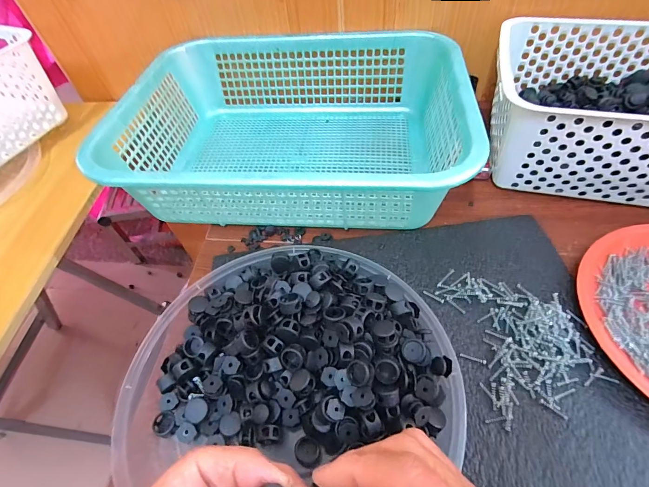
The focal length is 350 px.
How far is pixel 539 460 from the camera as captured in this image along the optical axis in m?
0.238

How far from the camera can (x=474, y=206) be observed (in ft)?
1.310

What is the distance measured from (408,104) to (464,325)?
13.31 inches

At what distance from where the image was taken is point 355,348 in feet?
0.809

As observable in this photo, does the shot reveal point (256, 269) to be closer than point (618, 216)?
Yes

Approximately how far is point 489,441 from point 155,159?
0.451 metres

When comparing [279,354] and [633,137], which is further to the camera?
[633,137]

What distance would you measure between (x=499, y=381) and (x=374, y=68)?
0.418 metres

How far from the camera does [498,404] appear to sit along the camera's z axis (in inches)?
10.24

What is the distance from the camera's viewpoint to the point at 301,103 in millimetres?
533

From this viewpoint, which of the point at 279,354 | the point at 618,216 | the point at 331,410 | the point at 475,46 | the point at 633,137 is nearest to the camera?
the point at 331,410

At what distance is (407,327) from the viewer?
0.872 ft

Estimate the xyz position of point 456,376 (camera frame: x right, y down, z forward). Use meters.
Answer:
(0.092, 0.092, 0.243)

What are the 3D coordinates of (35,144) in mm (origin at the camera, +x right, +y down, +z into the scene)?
(-422, -144, 510)

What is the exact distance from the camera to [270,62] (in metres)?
0.501

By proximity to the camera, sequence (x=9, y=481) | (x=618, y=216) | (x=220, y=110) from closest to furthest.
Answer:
1. (x=618, y=216)
2. (x=220, y=110)
3. (x=9, y=481)

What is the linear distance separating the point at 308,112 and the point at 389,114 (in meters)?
0.124

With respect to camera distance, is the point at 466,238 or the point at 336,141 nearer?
the point at 466,238

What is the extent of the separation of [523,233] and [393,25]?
1.043 feet

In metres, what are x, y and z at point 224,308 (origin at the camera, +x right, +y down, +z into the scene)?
(-0.083, 0.054, 0.288)

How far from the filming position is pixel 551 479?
0.757 feet

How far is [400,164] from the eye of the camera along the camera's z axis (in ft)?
1.467

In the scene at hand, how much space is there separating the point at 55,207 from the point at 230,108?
275 mm
